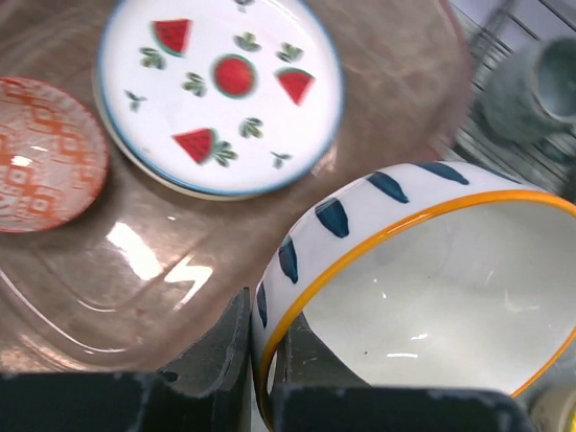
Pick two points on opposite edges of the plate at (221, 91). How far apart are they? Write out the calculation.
Real span ≈ 20.5 cm
Opposite edges: (102, 98), (343, 98)
Span in the image = 343 - 102 = 241 px
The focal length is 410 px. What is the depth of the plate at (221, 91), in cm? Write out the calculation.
Depth = focal length * real span / span in the image = 410 * 20.5 / 241 = 34.9 cm
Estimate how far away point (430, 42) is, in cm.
48.5
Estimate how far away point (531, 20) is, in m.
0.47
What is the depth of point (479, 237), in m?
0.15
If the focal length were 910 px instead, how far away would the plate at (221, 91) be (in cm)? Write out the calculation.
Depth = focal length * real span / span in the image = 910 * 20.5 / 241 = 77.4 cm
